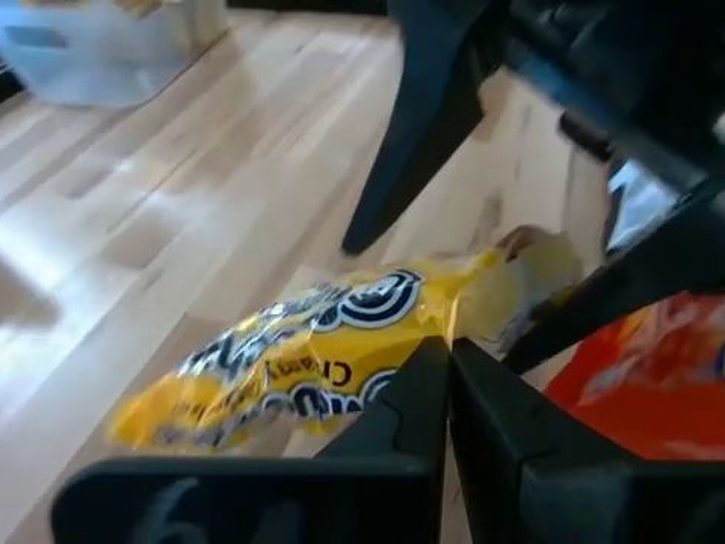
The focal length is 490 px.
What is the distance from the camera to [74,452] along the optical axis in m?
0.222

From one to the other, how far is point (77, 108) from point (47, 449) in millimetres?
335

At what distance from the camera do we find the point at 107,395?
9.46 inches

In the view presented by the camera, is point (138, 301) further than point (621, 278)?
Yes

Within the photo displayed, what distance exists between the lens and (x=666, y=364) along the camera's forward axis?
0.165 m

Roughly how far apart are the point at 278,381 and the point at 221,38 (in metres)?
0.490

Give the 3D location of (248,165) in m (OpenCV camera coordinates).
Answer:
(-0.080, -0.076, 0.358)

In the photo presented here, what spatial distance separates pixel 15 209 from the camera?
1.170 feet

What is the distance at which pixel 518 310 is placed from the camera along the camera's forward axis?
133 millimetres

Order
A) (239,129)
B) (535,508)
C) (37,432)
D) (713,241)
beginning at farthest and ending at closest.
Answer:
(239,129), (37,432), (713,241), (535,508)

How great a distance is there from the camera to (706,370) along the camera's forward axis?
159 mm

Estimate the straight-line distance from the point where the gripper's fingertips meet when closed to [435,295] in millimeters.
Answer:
20

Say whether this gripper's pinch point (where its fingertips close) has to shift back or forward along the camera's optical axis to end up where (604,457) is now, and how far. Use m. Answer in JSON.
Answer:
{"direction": "back", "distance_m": 0.052}

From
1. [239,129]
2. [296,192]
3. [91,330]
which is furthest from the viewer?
[239,129]

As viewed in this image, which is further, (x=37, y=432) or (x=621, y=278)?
(x=37, y=432)

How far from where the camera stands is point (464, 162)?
1.072ft

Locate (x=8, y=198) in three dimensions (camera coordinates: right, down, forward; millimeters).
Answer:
(-248, -52, 366)

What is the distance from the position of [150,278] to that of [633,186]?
276mm

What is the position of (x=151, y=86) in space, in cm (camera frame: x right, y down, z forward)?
(-18.3, -16.2, 44.4)

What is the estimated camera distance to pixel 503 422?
6.6cm

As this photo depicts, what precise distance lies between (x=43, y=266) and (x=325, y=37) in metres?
0.333

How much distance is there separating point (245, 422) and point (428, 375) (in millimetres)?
75

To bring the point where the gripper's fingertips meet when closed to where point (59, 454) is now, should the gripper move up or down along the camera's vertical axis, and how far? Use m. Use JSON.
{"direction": "down", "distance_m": 0.059}

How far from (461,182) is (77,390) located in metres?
0.240

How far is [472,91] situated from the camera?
0.155 metres

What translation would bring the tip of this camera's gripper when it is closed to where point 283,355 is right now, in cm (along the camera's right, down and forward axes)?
(-4.1, 0.2, 2.5)
